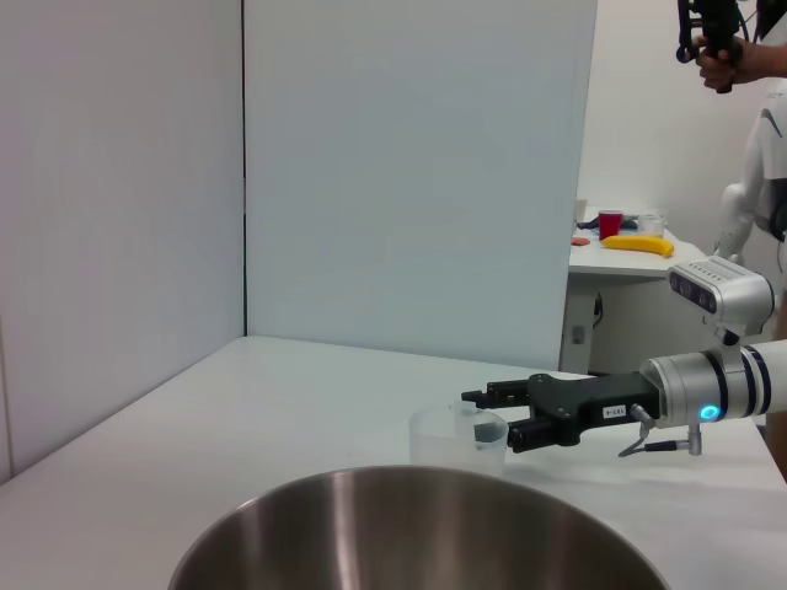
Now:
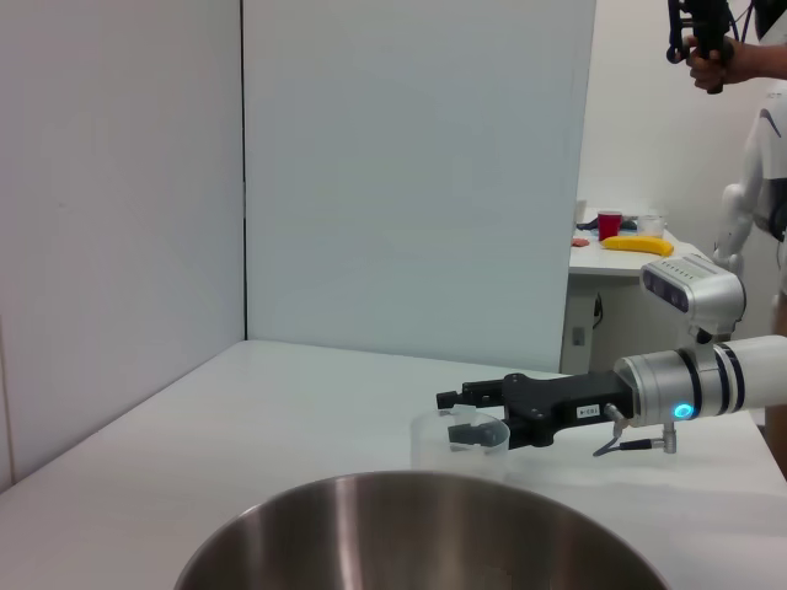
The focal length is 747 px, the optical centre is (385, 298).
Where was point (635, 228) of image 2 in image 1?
[635, 227]
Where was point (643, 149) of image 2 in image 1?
[645, 148]
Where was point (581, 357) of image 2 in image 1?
[580, 355]
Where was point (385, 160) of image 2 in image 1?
[386, 157]
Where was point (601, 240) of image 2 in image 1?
[602, 239]
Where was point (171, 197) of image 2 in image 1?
[172, 192]
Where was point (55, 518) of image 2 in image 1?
[54, 511]
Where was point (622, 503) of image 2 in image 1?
[620, 500]
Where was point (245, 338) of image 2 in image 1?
[245, 334]
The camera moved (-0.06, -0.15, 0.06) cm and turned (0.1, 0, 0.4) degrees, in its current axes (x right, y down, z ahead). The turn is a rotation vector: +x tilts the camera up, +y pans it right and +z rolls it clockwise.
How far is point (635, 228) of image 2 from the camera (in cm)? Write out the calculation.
In image 1: (635, 227)
Lens distortion: small
With the camera's turn undone = (635, 227) rotated by (-0.1, 0, -0.4) degrees = (634, 227)
Disparity in x = 634 - 635 = -1 px, too small to triangulate
Depth by eye ~ 229.6 cm
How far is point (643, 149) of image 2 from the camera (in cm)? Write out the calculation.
In image 1: (645, 148)
Lens distortion: small
With the camera's turn undone = (645, 148) rotated by (-0.1, 0, -0.4) degrees = (644, 148)
Disparity in x = 644 - 643 = 1 px, too small to triangulate
Depth by eye ~ 245.6 cm
